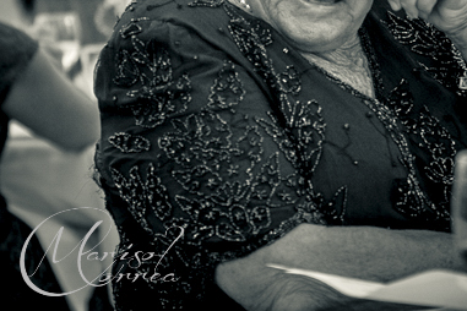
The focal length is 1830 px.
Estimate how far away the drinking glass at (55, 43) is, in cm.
244.1
